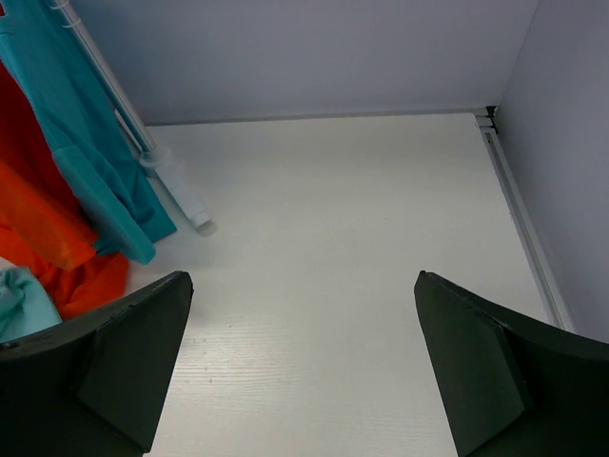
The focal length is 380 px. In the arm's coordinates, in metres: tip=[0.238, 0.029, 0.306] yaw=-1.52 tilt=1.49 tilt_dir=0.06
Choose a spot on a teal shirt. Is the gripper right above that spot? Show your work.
Teal shirt: pixel (45, 61)
Going straight down, the gripper lands at: (329, 420)
Gap right in the picture ≈ -0.276 m
Gap up in the picture ≈ 0.296 m
Picture right, in the arm's axes = (cos(yaw), sin(yaw)) = (cos(-1.52), sin(-1.52)) = (0.051, -0.999)
Picture up, in the arm's axes = (-sin(yaw), cos(yaw)) = (0.999, 0.051)
Move = gap right × picture right + gap up × picture up = -0.276 × (0.051, -0.999) + 0.296 × (0.999, 0.051) = (0.282, 0.291) m
Goal = tip + move = (0.238, 0.029) + (0.282, 0.291) = (0.520, 0.320) m
Length of the move = √(0.282² + 0.291²) = 0.405 m
Lined up (within 0.02 m)? 0.405 ≥ 0.02, so no
